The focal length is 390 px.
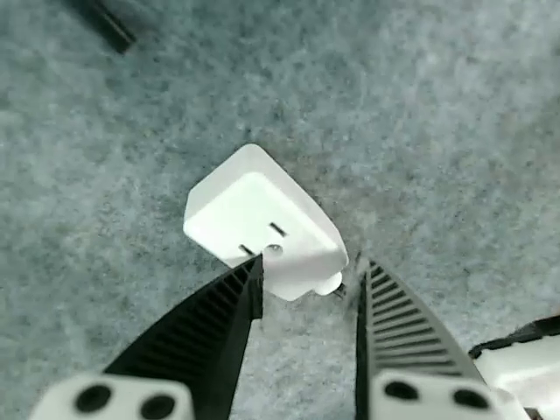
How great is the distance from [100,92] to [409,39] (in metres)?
0.079

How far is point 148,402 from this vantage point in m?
0.072

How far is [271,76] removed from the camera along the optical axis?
10.1 cm

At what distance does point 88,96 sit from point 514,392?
0.688 ft

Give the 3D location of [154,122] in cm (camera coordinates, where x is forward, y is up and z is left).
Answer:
(10.3, 2.3, 3.2)

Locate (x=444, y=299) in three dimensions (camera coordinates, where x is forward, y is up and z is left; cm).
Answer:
(16.5, -3.7, -6.9)

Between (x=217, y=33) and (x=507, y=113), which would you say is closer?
(x=217, y=33)

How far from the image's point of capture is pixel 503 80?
112 millimetres

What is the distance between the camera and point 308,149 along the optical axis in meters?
0.115

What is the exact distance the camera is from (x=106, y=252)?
4.87 inches

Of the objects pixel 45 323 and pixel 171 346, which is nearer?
pixel 171 346

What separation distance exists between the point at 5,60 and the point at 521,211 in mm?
162

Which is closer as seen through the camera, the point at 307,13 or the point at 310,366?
the point at 307,13

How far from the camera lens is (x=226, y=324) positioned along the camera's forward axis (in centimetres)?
10.1

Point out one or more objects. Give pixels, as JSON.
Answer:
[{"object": "white outlet socket", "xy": [260, 221]}]

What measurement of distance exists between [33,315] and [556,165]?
184 mm

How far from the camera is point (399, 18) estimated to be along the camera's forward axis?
0.098 m

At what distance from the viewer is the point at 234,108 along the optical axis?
0.342ft
